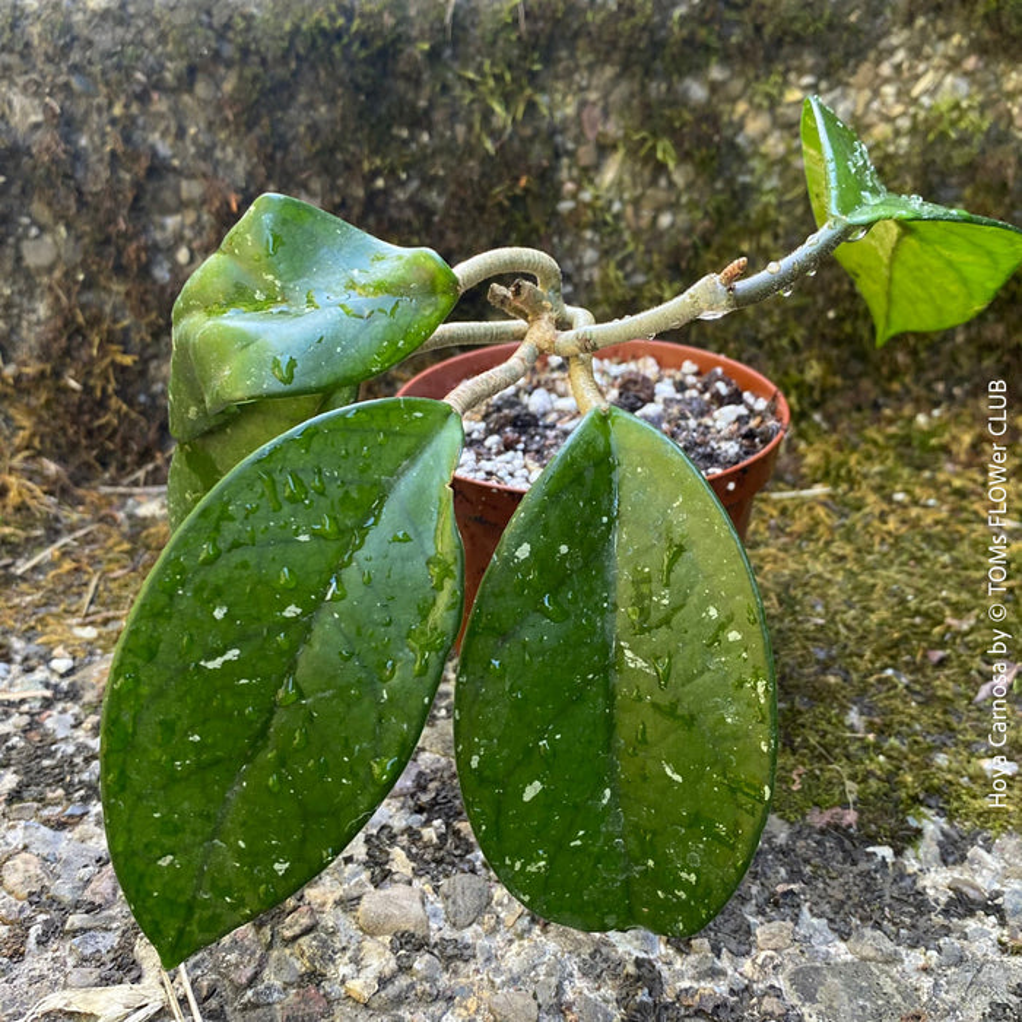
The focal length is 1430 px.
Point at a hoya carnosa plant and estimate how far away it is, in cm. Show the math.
Position in the image: (378, 580)
Edges: (116, 843), (970, 215)
Apparent size = √((970 − 116)² + (843 − 215)²) = 1060 px
Physical size ≈ 18.5 cm
Depth = focal length × physical size ÷ apparent size = 1430 × 18.5 ÷ 1060 = 25.0 cm
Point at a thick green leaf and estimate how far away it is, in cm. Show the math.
Position in the image: (282, 666)
Edges: (155, 942), (405, 399)
Apparent size = √((405 − 155)² + (942 − 399)²) = 598 px
Physical size ≈ 10.1 cm
Depth = focal length × physical size ÷ apparent size = 1430 × 10.1 ÷ 598 = 24.2 cm
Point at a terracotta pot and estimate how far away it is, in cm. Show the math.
Position in the image: (502, 501)
Edges: (456, 475), (789, 413)
Apparent size = √((789 − 456)² + (475 − 413)²) = 339 px
Physical size ≈ 7.7 cm
Depth = focal length × physical size ÷ apparent size = 1430 × 7.7 ÷ 339 = 32.5 cm
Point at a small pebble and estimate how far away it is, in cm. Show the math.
Position in the image: (393, 911)
Edges: (358, 913), (425, 911)
Apparent size = √((425 − 358)² + (913 − 911)²) = 67 px
Physical size ≈ 1.4 cm
Depth = focal length × physical size ÷ apparent size = 1430 × 1.4 ÷ 67 = 29.9 cm
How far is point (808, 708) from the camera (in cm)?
34.2
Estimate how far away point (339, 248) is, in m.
0.28
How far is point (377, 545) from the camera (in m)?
0.25
